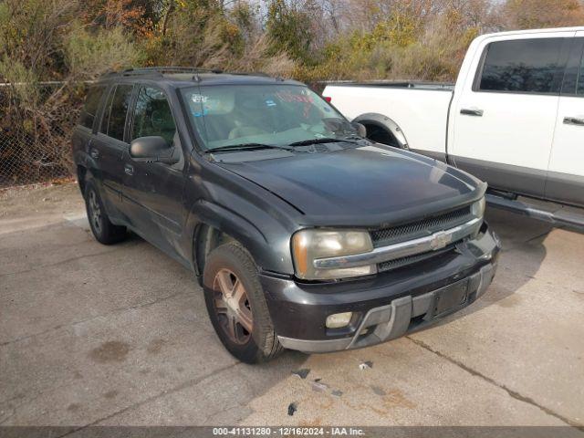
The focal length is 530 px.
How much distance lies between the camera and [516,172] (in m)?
5.03

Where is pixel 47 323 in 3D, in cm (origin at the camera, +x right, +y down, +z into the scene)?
(-181, 77, 391)

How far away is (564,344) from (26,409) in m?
3.38

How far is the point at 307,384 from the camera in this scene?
124 inches

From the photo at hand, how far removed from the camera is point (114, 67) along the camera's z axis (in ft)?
28.0

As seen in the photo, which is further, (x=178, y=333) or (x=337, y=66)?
(x=337, y=66)

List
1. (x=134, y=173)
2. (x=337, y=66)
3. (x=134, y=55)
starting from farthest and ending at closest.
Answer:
(x=337, y=66) → (x=134, y=55) → (x=134, y=173)

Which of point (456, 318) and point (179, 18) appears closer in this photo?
point (456, 318)

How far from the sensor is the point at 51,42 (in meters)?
8.35

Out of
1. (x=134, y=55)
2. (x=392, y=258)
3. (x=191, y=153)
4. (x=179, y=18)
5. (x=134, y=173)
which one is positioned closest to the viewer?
(x=392, y=258)

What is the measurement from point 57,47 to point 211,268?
6.82 m

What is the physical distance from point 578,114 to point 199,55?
770 cm

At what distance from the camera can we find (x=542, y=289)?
4.39 meters

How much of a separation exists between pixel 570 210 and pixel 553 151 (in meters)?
0.74

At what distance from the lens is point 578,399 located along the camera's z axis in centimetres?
299

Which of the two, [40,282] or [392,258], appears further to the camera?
[40,282]

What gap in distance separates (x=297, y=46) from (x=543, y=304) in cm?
1216

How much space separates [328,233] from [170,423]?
1329 millimetres

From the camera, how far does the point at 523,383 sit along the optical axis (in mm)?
3129

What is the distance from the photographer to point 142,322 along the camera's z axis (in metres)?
3.91

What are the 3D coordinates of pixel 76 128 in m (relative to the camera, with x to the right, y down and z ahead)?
(-2.28, -0.96, 5.58)

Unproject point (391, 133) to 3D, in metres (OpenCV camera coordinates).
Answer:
(1.14, -0.98, 6.07)

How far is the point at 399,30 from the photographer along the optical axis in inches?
728
